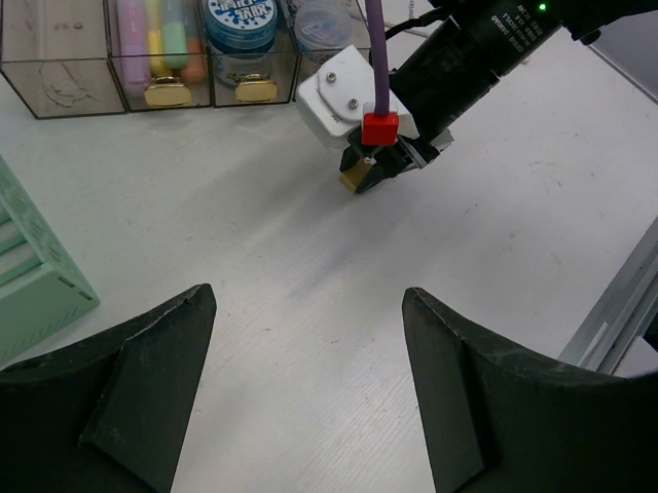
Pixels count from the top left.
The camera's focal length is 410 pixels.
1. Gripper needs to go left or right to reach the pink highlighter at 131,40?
left
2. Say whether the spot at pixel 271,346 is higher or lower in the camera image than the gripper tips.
lower
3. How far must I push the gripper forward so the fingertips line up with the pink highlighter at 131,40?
about 30 centimetres
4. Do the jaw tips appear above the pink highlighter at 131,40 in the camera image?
no
